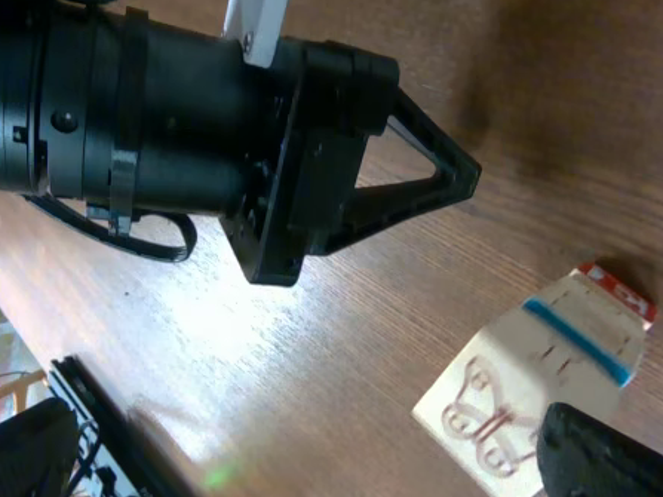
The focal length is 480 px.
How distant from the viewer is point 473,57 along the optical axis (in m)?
0.220

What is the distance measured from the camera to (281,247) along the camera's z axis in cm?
13.1

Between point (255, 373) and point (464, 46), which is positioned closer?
point (464, 46)

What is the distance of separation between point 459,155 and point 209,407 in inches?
10.51

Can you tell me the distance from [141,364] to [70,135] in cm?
32.6

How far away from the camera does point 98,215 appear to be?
0.491ft

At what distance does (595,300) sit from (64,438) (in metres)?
0.153

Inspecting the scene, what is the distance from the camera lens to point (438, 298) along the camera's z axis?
0.795ft

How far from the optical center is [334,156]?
12.7cm

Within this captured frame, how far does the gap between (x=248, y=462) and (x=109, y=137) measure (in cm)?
27.9

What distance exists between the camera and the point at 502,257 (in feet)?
0.728

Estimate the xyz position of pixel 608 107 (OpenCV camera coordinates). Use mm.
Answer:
(108, -55, 193)

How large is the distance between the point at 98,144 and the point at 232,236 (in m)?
0.050

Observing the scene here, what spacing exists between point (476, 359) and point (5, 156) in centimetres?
12.9

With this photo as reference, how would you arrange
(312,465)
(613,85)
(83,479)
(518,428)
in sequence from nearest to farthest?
(518,428) → (613,85) → (312,465) → (83,479)

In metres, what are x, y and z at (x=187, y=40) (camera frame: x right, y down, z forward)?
(-0.042, -0.060, 0.137)

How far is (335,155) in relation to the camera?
4.99 inches

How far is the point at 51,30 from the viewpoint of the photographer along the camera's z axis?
11.9 cm

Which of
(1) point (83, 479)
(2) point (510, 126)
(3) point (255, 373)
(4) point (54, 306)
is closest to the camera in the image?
(2) point (510, 126)

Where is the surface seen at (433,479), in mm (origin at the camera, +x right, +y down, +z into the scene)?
(53, 121, 254)

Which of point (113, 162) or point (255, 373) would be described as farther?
point (255, 373)

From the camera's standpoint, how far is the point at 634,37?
0.610 feet
